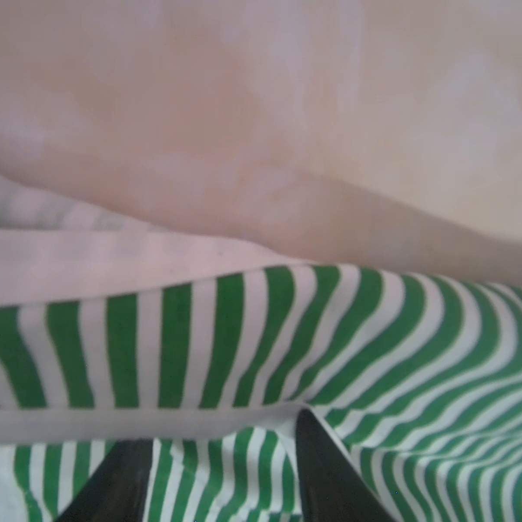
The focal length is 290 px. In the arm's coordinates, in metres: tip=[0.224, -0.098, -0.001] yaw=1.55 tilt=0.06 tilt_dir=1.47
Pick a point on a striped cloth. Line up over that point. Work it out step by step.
Striped cloth: pixel (477, 390)
Going straight down, the gripper lands at: (220, 429)
Error right in the picture: about 0.070 m
Error up in the picture: about 0.022 m
Picture right, in the arm's axes = (cos(yaw), sin(yaw)) = (cos(1.55), sin(1.55)) = (0.021, 1.000)
Picture up, in the arm's axes = (-sin(yaw), cos(yaw)) = (-1.000, 0.021)
Move = error right * picture right + error up * picture up = 0.070 * (0.021, 1.000) + 0.022 * (-1.000, 0.021) = (-0.021, 0.070) m
Target = tip + move = (0.224, -0.098) + (-0.021, 0.070) = (0.203, -0.028) m
Distance to move = sqrt((-0.021)^2 + 0.070^2) = 0.073 m
Lined up already (within 0.02 m)? 0.073 >= 0.02, so no
